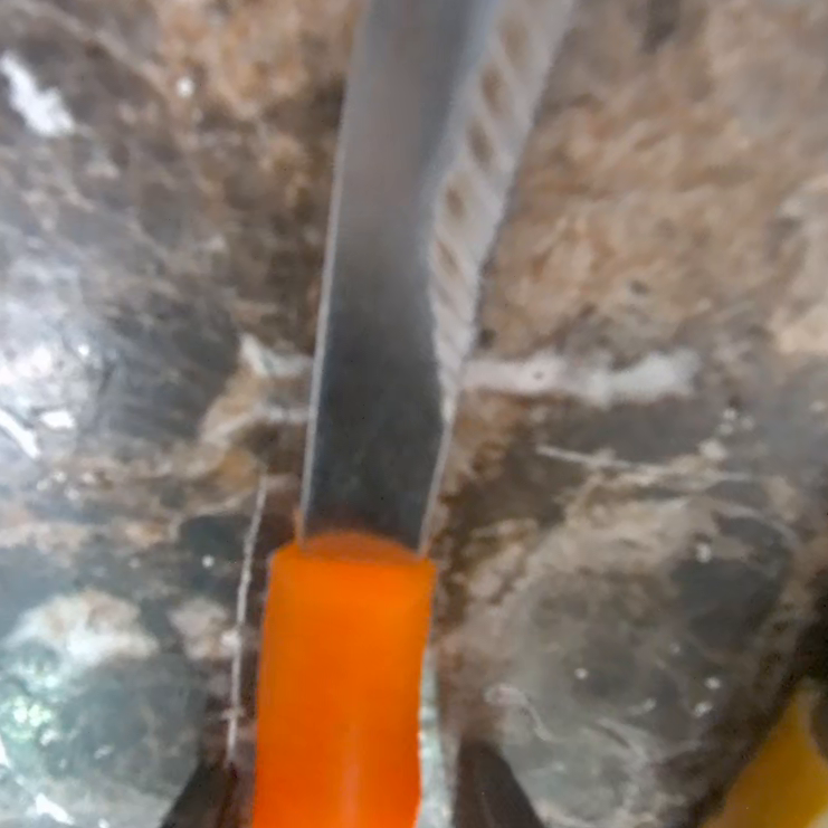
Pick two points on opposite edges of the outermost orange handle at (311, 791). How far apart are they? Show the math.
Real span: about 1.6 cm
Endpoints: (254, 787), (418, 799)
Span in pixels = sqrt((418 - 254)^2 + (799 - 787)^2) = 164 px
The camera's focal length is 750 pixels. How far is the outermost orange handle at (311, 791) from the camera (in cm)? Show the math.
Depth = focal length * real span / span in pixels = 750 * 1.6 / 164 = 7.3 cm
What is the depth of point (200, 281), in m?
0.065
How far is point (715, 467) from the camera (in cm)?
7.5
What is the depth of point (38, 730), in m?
0.090
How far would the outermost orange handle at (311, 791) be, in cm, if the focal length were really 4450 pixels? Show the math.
Depth = focal length * real span / span in pixels = 4450 * 1.6 / 164 = 43.4 cm
